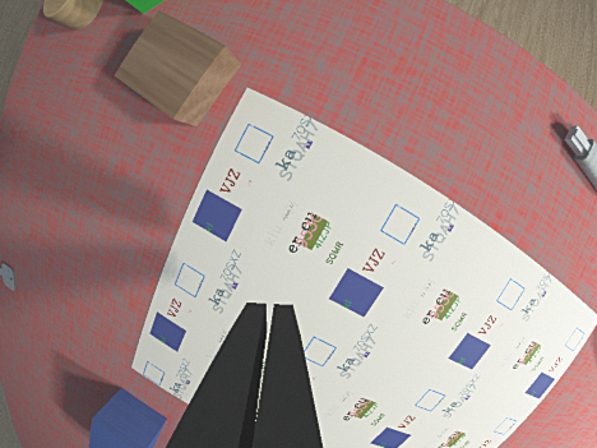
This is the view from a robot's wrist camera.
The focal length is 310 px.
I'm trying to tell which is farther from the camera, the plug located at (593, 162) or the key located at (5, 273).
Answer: The key
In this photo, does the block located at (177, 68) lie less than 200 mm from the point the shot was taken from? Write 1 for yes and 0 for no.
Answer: 1
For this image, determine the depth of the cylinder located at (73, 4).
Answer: 128 mm
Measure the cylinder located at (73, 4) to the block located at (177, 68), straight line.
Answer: 116 mm
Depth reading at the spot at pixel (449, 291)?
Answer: 157 mm
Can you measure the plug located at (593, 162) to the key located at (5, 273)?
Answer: 470 mm
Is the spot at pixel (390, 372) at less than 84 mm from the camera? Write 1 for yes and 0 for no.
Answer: 0
